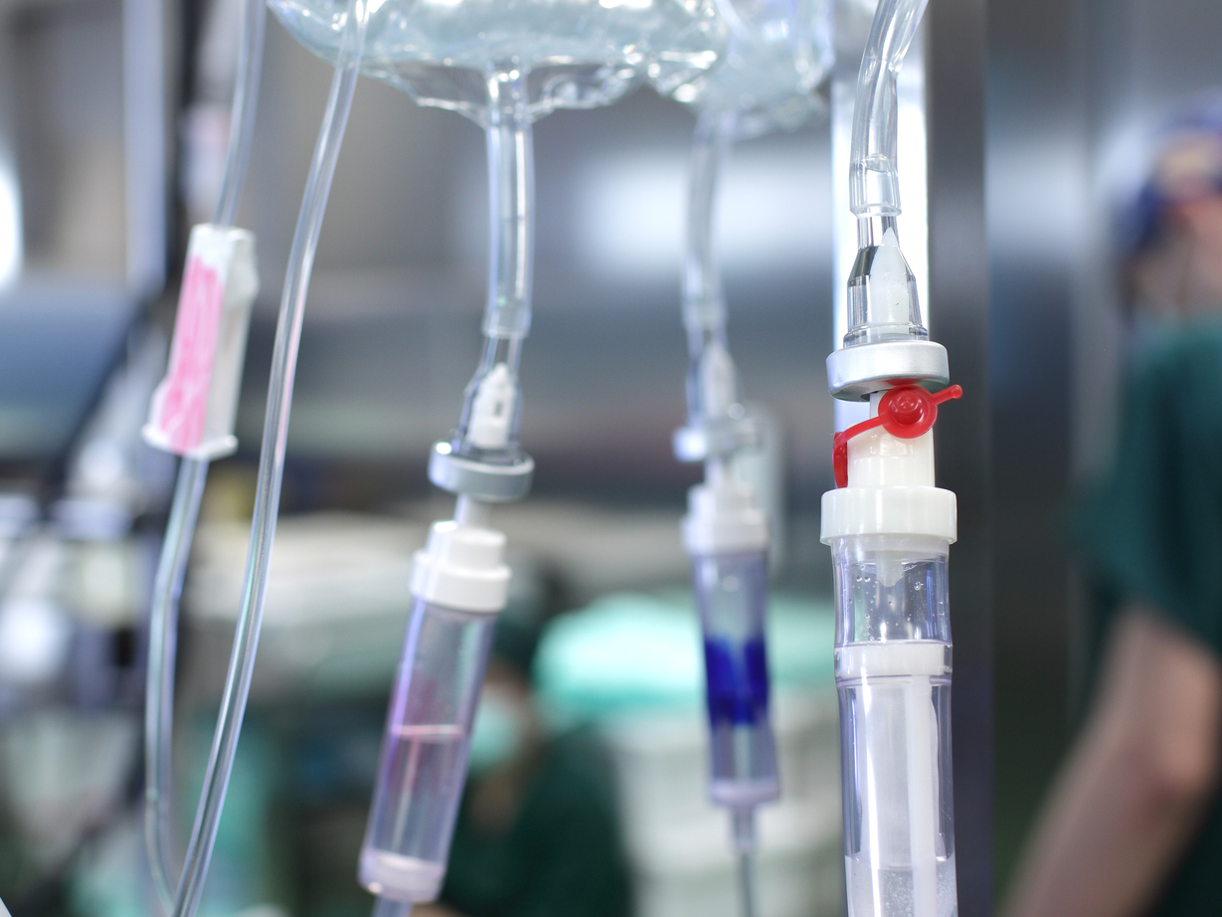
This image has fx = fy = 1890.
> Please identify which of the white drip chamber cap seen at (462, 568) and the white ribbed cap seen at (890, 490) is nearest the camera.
white ribbed cap
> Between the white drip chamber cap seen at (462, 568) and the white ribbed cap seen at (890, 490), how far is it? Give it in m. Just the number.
0.104
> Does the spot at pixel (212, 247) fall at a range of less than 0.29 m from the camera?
No.
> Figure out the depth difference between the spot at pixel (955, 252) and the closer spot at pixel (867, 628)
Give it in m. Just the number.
0.069
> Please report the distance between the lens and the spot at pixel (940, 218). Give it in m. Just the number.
0.396
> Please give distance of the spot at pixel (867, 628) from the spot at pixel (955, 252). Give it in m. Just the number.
0.104
